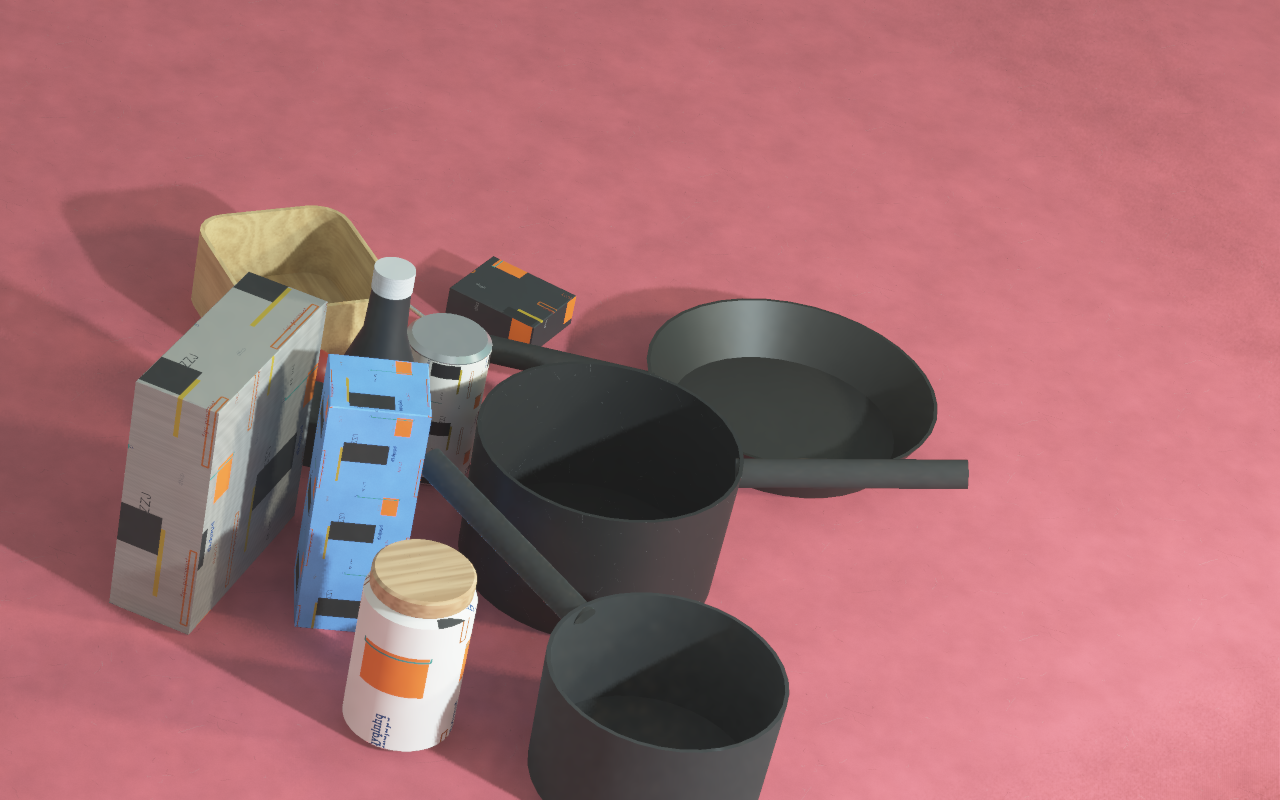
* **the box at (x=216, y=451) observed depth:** 2.34 meters.
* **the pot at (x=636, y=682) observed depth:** 2.45 meters.
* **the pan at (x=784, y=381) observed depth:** 2.82 meters.
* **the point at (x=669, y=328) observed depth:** 2.79 meters.
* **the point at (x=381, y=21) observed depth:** 3.21 meters.
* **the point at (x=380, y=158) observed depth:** 3.01 meters.
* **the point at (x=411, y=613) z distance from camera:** 2.29 meters.
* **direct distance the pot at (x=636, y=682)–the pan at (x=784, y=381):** 0.45 meters.
